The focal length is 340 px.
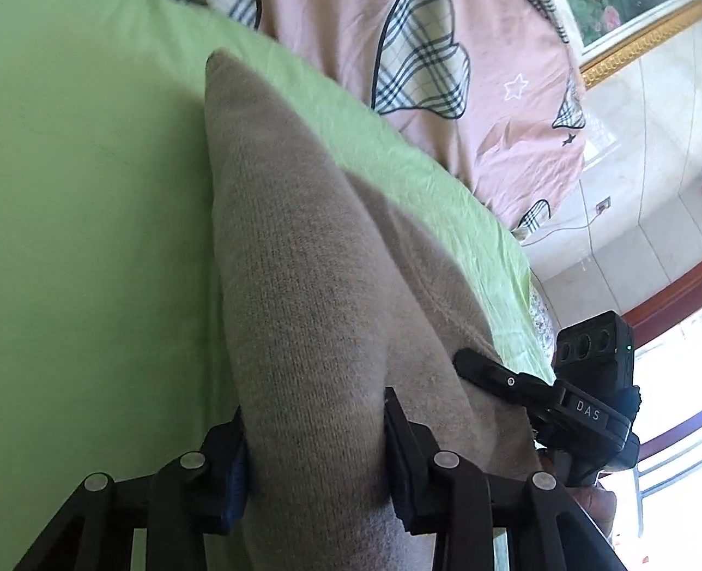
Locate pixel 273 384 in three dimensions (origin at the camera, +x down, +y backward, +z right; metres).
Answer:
(0.028, -0.090, -0.022)

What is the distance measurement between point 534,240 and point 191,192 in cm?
144.1

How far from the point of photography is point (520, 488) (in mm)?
69

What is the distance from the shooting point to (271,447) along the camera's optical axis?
0.084 metres

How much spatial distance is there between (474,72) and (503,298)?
1.295 feet

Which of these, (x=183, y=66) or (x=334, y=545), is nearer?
(x=334, y=545)

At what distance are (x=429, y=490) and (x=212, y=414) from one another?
0.102 m

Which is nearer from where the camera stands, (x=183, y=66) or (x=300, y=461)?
(x=300, y=461)

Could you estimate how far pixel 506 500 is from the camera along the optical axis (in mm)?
65

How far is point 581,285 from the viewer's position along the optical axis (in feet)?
5.523

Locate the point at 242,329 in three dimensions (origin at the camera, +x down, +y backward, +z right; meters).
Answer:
(0.013, -0.099, -0.033)

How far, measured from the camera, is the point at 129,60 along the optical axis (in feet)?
0.525

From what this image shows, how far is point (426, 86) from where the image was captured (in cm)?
39.2

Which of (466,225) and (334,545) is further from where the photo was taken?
(466,225)

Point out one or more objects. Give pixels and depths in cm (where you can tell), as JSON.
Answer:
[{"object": "light green sheet", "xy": [32, 227]}, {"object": "beige knitted garment", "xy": [293, 292], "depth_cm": 10.3}, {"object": "pink quilt", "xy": [326, 15]}]

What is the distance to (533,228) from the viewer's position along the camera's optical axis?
2.473 ft

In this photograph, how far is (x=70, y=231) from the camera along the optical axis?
0.107 m

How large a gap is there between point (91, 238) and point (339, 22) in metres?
0.328
